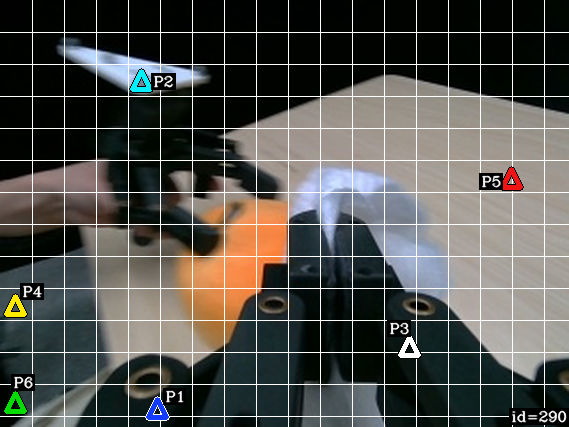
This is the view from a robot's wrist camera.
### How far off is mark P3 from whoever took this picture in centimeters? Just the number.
6

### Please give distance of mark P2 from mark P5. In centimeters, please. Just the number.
37

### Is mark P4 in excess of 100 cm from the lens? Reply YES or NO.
YES

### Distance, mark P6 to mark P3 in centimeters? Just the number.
62

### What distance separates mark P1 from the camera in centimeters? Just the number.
5

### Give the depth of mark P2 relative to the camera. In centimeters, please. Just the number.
25

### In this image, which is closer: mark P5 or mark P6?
mark P5

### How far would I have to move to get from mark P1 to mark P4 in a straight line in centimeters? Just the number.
174

